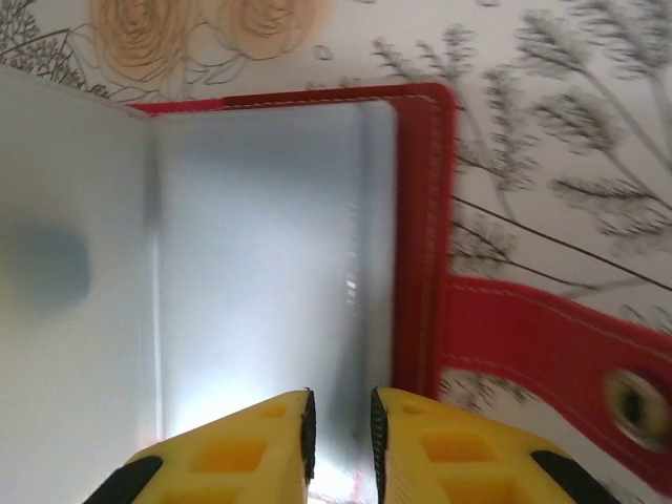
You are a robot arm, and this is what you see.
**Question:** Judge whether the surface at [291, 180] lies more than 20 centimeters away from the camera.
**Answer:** no

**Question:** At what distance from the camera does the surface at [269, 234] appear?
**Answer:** 10 centimeters

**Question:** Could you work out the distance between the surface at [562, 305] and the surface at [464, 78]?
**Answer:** 5 centimeters

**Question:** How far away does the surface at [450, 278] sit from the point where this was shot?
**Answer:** 9 centimeters

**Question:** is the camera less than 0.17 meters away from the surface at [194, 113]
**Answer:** yes

